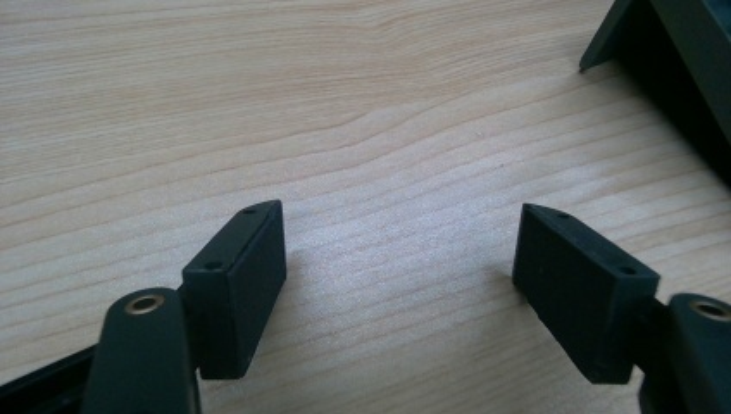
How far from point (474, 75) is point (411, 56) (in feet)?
0.089

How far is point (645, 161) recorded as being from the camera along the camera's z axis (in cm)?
13.0

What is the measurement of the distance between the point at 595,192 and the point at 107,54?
0.192 m

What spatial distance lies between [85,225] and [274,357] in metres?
0.073

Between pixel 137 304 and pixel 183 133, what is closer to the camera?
pixel 137 304

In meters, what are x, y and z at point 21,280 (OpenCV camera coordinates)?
(-0.097, 0.021, 0.105)

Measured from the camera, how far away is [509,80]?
148 mm

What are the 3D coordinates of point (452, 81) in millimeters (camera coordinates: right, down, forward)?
(35, -49, 147)

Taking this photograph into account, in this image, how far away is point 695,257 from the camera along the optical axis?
0.113 meters

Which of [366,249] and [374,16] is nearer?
[366,249]

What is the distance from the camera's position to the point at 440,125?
136 millimetres

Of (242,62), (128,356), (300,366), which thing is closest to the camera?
(128,356)

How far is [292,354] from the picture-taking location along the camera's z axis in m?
0.098

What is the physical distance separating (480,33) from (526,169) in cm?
7.2

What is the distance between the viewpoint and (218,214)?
11.7cm

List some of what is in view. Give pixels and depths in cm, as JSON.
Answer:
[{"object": "basket", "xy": [662, 69], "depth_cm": 15.2}]

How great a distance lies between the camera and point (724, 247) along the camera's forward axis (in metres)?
0.113

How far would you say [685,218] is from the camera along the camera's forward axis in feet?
0.390
